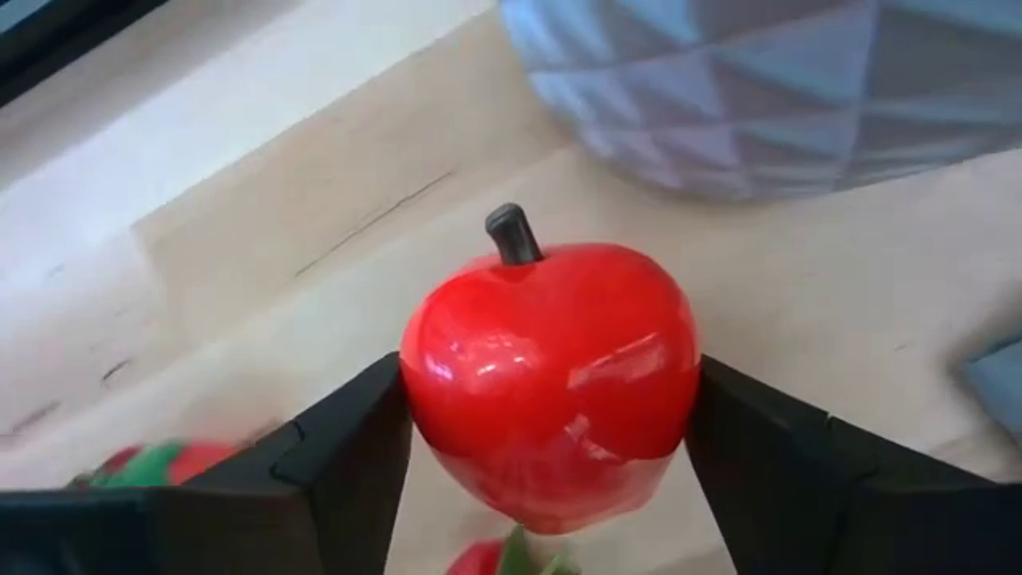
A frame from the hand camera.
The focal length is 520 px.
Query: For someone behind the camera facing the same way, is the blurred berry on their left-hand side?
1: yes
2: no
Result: 1: yes
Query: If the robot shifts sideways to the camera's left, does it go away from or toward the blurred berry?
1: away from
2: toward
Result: 2: toward
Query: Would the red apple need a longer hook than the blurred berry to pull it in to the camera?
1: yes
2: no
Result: 2: no
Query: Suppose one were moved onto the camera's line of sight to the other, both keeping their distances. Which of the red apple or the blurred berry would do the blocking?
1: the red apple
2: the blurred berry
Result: 1: the red apple
